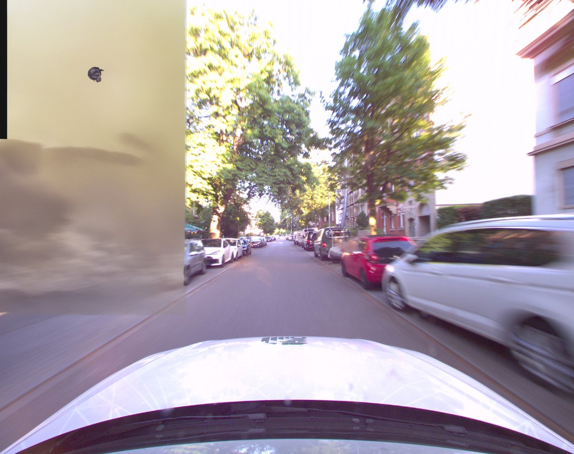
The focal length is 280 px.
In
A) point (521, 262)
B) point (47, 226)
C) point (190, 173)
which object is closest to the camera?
point (521, 262)

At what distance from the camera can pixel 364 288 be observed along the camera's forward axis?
7538 millimetres

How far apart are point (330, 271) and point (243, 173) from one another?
864 cm

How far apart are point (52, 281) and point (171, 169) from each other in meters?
7.49

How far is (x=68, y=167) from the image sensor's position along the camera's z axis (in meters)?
9.30

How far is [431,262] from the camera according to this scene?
14.3 ft

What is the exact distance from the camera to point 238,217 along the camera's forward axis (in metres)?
33.5

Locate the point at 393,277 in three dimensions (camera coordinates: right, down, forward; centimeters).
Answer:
(211, 99, 556)

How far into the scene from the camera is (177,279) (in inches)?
316

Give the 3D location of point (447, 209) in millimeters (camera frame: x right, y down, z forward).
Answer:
(11098, -1218, 19423)

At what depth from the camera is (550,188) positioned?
41.4 feet

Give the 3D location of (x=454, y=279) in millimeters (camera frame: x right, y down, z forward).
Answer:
(2289, 702, 3816)

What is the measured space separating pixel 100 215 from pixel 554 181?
95.5 ft

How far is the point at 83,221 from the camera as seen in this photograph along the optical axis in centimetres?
2028

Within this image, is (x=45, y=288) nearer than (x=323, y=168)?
Yes

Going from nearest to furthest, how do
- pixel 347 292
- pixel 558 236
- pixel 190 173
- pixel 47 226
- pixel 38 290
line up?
1. pixel 558 236
2. pixel 347 292
3. pixel 38 290
4. pixel 190 173
5. pixel 47 226

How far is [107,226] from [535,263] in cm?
2715

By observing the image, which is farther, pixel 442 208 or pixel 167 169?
pixel 442 208

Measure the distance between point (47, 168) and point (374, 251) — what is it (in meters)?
11.5

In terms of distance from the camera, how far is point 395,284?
5524 mm

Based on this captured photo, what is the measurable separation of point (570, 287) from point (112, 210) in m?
23.1

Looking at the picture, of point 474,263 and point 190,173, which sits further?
point 190,173

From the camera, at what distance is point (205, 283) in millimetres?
8923
